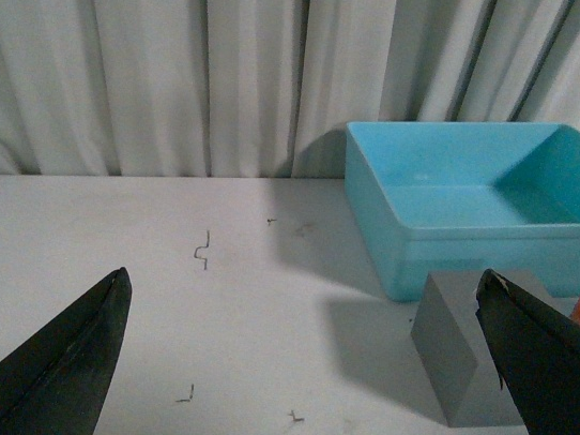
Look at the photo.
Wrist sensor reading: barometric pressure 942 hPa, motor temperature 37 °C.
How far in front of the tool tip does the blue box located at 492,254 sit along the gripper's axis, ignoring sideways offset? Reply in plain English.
Along where the gripper points, the separation between its tips and the blue box located at 492,254 is 232 mm.
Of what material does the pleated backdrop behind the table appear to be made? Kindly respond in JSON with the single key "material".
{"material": "fabric"}
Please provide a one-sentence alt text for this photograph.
A robot gripper's dark fingers frame a pale tabletop bearing a blue container and a grey block.
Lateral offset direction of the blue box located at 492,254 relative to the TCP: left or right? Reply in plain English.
From the hand's current position, the blue box located at 492,254 is to the right.
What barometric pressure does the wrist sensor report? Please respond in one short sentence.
The wrist sensor reports a barometric pressure of 942 hPa.
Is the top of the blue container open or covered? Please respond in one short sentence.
The top of the blue container is open.
